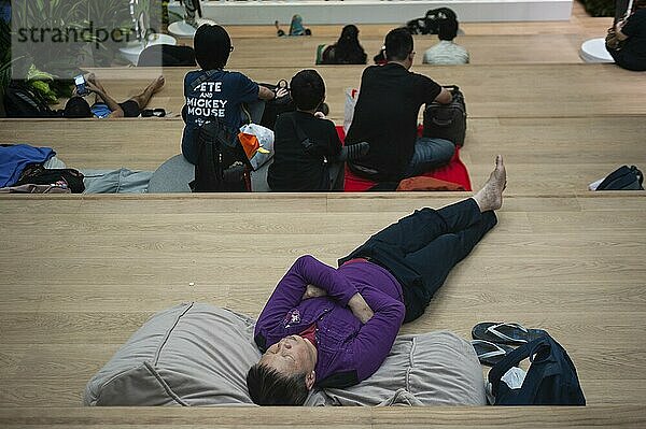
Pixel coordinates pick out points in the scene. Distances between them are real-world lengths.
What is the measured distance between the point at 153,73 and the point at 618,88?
287cm

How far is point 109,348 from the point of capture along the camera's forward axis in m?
2.40

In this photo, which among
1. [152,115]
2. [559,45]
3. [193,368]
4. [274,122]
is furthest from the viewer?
[559,45]

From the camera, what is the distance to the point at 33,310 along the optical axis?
257 cm

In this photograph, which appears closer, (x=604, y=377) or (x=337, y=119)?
(x=604, y=377)

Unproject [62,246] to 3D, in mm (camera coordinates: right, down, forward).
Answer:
(-954, 119, 2863)

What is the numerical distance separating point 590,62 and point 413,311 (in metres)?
3.43

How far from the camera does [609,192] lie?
3.08 m

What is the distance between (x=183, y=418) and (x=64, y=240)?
1440mm

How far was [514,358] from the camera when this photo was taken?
2076mm

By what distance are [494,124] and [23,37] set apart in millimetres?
3083

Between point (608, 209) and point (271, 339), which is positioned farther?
point (608, 209)

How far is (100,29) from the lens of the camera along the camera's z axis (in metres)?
5.68

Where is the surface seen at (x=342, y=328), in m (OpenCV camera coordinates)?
(0.06, 0.32, 2.20)

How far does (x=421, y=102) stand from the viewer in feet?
11.6

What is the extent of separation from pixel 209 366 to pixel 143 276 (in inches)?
30.6

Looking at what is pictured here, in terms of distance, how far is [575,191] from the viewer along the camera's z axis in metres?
3.10

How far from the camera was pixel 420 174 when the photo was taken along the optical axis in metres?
3.62

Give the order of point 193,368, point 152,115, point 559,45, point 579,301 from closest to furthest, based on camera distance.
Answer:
1. point 193,368
2. point 579,301
3. point 152,115
4. point 559,45

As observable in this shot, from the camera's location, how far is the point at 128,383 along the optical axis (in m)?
1.89

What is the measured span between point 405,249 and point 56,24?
3.67 metres

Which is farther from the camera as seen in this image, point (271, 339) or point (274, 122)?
point (274, 122)

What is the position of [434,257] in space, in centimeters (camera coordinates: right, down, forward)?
(37, 14, 262)
